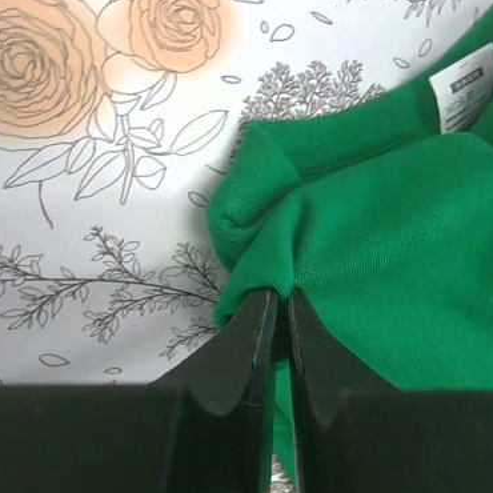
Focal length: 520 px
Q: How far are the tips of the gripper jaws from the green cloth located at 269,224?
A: ~22 mm
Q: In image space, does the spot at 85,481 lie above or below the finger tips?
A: below
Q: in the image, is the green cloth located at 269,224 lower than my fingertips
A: no
